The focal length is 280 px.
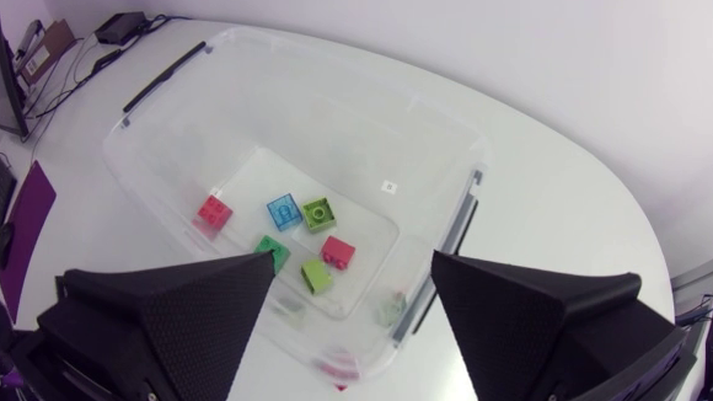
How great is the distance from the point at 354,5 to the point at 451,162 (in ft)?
1.289

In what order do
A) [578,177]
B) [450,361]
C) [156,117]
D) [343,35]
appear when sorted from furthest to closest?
[343,35] > [578,177] > [450,361] > [156,117]

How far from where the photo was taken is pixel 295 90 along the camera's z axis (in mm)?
255

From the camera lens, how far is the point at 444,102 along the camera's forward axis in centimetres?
44.0

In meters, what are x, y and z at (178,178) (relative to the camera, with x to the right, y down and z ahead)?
(-0.204, -0.022, 0.275)

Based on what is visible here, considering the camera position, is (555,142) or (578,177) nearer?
(578,177)

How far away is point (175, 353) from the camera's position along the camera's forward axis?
0.043m

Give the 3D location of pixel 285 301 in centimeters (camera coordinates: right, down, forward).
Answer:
(-7.9, 11.5, 29.3)

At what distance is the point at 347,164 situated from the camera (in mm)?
300

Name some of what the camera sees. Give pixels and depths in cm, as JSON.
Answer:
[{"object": "container", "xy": [283, 116], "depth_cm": 29.7}]

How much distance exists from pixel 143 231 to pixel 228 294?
360 millimetres

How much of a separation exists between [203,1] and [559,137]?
34.85 inches

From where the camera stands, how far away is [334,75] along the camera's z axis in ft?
0.717

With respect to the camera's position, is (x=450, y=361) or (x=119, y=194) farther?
(x=119, y=194)

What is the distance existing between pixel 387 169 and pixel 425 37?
0.317m

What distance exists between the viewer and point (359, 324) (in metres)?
0.288

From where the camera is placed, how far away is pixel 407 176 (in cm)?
25.9

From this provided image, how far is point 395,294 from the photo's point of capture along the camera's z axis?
30.6 cm
